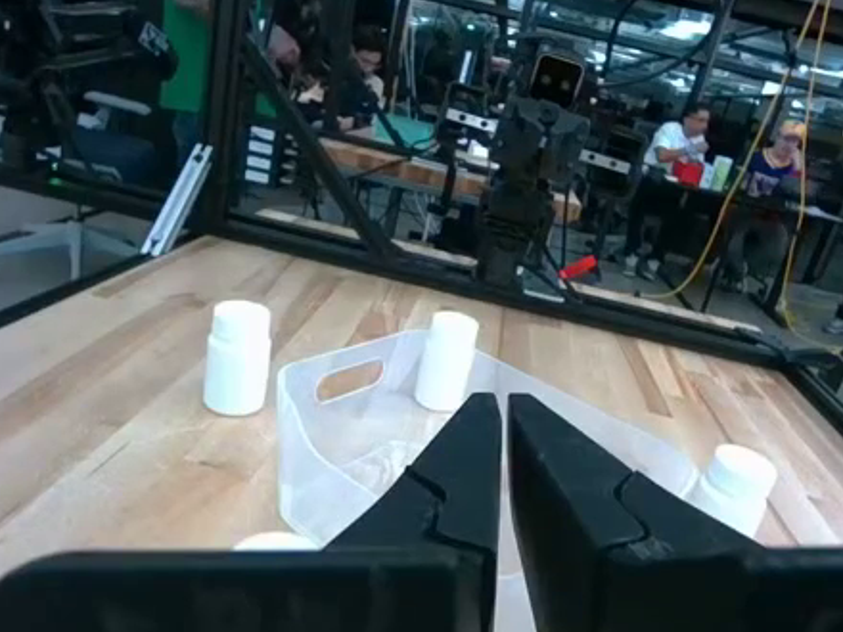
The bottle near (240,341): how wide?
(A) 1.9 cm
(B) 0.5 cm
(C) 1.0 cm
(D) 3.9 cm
D

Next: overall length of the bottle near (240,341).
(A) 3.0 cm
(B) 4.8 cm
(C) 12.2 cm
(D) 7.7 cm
D

